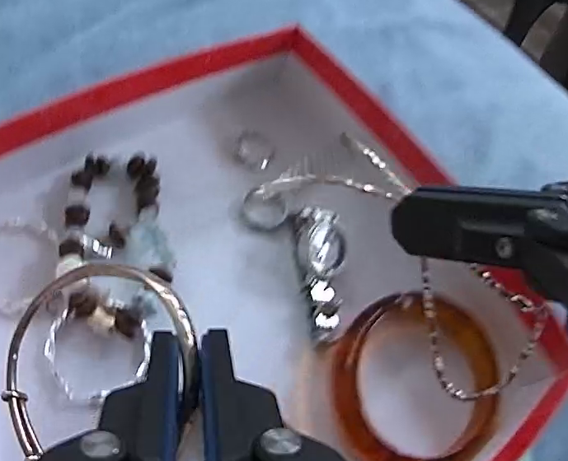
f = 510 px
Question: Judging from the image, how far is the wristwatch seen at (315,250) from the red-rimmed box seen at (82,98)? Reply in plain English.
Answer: It comes to 4.5 in.

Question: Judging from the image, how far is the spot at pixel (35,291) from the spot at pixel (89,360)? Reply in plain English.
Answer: It comes to 1.4 in.

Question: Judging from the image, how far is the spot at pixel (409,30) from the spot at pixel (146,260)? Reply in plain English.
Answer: It comes to 9.3 in.

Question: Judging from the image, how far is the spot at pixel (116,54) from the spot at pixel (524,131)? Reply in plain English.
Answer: It comes to 9.8 in.

